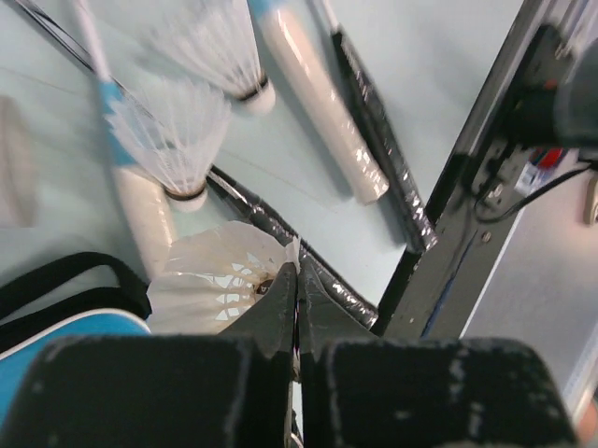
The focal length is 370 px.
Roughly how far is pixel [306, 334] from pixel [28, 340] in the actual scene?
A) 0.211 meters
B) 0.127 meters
A) 0.211 meters
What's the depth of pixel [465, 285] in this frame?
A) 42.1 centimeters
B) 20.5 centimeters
A) 42.1 centimeters
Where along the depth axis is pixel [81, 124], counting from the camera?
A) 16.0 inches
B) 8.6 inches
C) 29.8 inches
B) 8.6 inches
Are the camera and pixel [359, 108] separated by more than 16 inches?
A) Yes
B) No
B) No
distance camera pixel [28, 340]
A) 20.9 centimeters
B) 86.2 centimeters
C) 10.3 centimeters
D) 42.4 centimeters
A) 20.9 centimeters
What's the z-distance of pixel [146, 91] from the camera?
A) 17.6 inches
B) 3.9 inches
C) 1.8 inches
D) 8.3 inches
D) 8.3 inches
